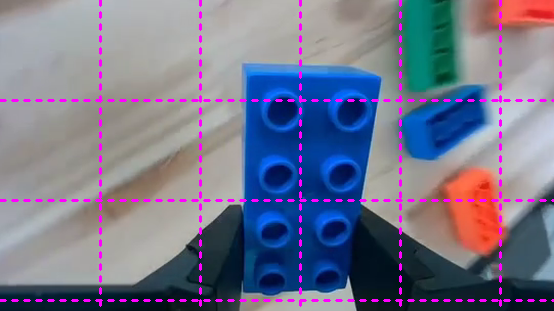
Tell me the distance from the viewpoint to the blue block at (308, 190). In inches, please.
Roughly 3.7 inches

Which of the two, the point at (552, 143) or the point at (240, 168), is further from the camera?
The point at (552, 143)

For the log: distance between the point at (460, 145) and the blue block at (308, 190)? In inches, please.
Roughly 9.1 inches

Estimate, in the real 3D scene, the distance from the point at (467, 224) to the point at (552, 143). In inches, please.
Roughly 6.2 inches

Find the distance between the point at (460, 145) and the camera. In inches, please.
Roughly 10.9 inches

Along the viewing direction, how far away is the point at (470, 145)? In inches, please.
Roughly 11.1 inches

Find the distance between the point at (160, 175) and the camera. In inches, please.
Roughly 6.8 inches

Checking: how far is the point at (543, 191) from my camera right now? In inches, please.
Roughly 13.4 inches

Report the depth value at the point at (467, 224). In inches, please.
Roughly 10.4 inches

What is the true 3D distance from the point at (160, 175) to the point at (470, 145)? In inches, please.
Roughly 9.8 inches

